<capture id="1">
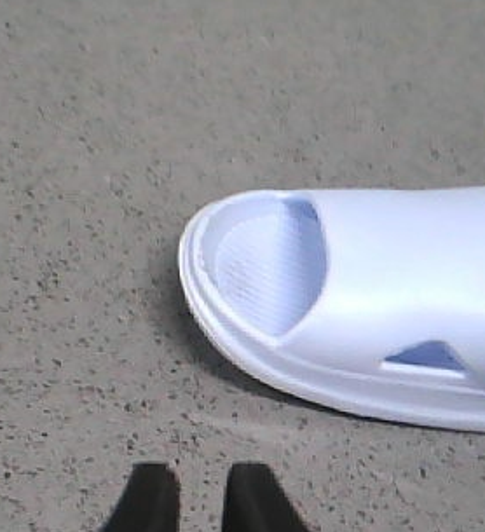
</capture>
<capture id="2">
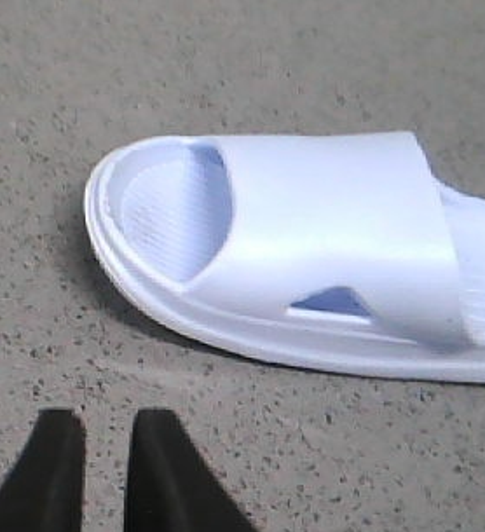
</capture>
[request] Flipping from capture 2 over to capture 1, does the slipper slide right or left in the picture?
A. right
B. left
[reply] A
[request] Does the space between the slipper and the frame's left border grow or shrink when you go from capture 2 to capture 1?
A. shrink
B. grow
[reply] B
